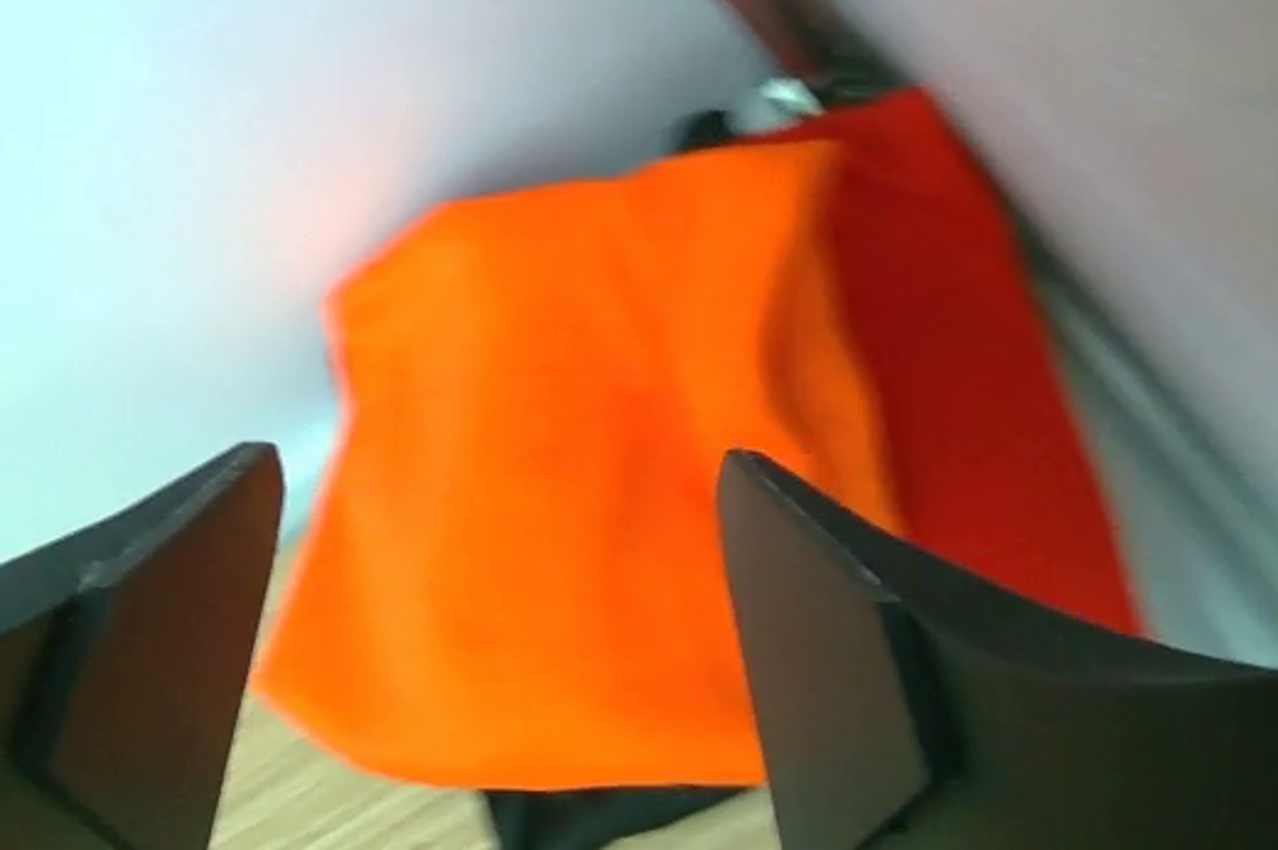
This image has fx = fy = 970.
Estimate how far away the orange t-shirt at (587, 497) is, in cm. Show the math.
Physical size: about 26.8 cm
Edge pixels: (297, 570), (1058, 381)
Size in the image = sqrt((1058 - 297)^2 + (570 - 381)^2) = 784 px
Depth = focal length * physical size / size in the image = 970 * 26.8 / 784 = 33.2 cm
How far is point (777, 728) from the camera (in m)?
0.119
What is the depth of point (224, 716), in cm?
12.5
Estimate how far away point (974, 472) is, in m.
0.288
